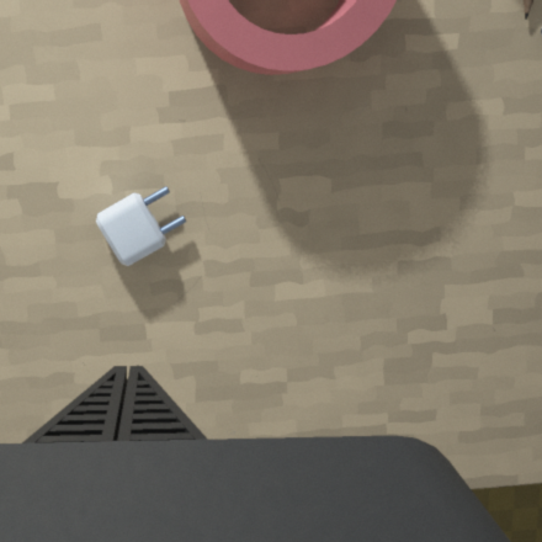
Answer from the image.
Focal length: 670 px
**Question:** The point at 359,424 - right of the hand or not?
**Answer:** Yep

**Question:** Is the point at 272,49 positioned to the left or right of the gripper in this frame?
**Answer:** right

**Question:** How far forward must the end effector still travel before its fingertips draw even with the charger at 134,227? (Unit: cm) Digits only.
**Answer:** 21.7

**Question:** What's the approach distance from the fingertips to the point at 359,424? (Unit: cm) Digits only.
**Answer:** 23.3

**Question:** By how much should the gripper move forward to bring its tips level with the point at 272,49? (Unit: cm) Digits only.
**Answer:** 18.9

